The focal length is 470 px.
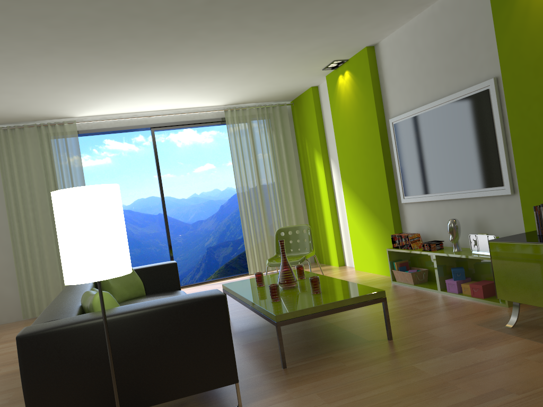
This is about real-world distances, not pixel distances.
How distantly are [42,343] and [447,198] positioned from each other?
361cm

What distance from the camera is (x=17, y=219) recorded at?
625 cm

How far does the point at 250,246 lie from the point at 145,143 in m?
6.98

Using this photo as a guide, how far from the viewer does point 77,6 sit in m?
3.32

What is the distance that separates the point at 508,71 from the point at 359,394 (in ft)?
8.46

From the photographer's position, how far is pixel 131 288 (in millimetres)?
4330

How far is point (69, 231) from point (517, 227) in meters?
3.33

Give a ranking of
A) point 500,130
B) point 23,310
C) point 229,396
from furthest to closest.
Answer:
point 23,310 → point 500,130 → point 229,396

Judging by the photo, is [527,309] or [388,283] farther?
[388,283]

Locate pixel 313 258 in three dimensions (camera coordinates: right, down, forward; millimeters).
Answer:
(676, 900, 7637)

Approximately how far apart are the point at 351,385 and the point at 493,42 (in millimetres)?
2849

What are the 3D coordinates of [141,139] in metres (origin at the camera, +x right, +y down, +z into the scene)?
(-3.58, -1.76, 12.92)

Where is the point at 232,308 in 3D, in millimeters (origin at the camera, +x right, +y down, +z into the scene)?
(-418, 1130, 5046)

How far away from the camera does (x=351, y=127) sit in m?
5.85

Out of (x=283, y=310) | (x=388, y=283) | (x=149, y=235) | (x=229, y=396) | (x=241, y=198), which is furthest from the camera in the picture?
(x=149, y=235)

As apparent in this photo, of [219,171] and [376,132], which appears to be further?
[219,171]

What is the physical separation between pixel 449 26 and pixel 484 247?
1954 mm

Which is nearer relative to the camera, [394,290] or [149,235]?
[394,290]

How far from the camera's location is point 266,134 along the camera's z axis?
7.39 m

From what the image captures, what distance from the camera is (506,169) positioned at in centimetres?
373

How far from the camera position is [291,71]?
19.2 ft

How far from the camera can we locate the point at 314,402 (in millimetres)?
2443

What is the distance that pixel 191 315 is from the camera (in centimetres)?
242
